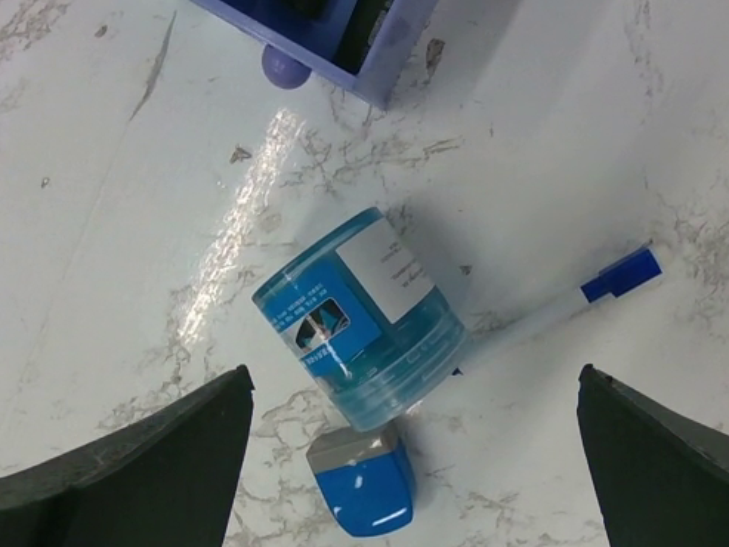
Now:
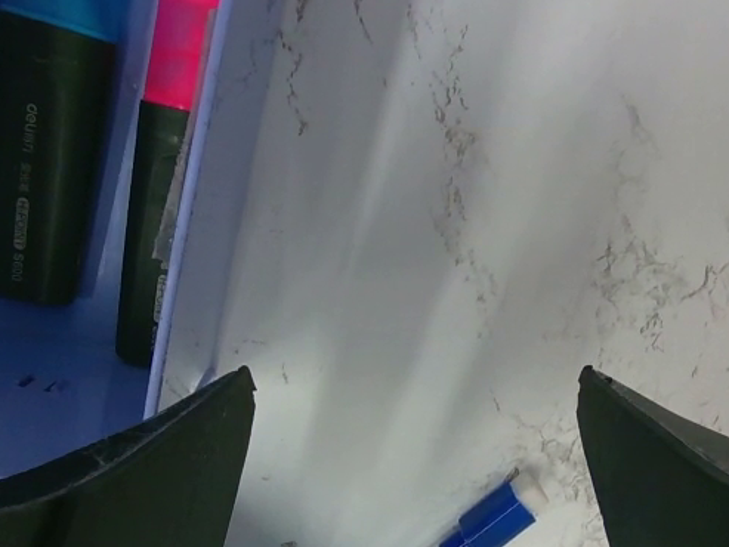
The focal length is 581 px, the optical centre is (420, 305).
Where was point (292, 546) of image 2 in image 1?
[467, 269]
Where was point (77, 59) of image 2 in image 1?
out of view
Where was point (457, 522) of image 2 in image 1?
[596, 276]
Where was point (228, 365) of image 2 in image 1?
[453, 116]
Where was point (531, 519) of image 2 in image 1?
[658, 271]
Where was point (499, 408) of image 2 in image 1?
[646, 186]
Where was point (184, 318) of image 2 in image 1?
[430, 75]
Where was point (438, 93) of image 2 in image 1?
out of view
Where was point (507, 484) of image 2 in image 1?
[643, 248]
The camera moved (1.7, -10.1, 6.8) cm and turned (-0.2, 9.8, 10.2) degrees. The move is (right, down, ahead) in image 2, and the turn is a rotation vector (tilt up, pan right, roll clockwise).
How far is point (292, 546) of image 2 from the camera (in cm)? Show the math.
Same point in image 1: (467, 269)
Lens distortion: small
Corrected for the turn = (467, 269) rotated by (0.2, -9.8, -10.2) degrees = (361, 268)
Disparity in y = 268 − 546 = -278 px
Pixels from centre = 268 − 305 = -37 px
Depth = (focal length × move down − pixels from centre × move ahead) / disparity = (581 × (-10.1) − (-37) × 6.8) / (-278) = (-5868.1 − (-251.6)) / (-278) = -5616.5 / (-278) = 20.2 cm
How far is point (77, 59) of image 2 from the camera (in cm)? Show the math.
Same point in image 1: out of view, so can't triangulate
Depth by eye ≈ 15.0 cm
